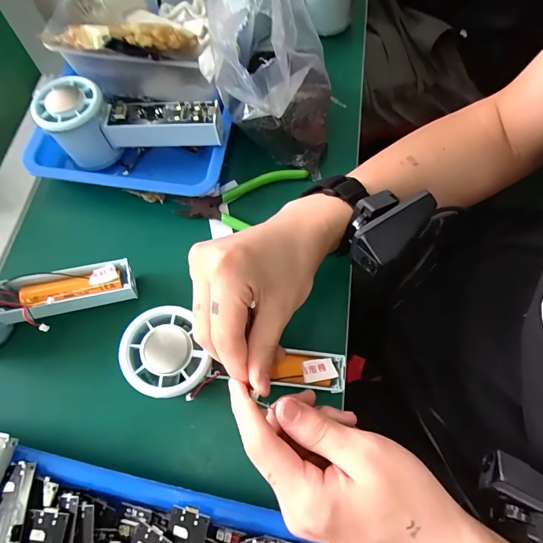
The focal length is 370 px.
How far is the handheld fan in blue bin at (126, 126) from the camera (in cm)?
33.4
